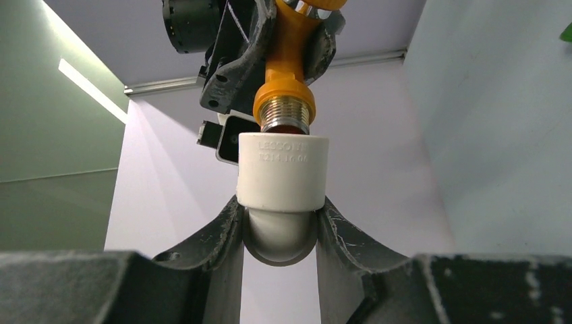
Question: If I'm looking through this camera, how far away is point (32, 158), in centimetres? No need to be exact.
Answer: 214 cm

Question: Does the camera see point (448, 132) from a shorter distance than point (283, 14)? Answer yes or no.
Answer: No

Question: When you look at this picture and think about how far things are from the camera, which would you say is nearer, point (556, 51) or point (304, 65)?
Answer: Point (304, 65)

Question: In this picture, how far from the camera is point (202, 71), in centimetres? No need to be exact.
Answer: 23 cm

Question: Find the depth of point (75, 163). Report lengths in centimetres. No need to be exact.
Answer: 215 cm

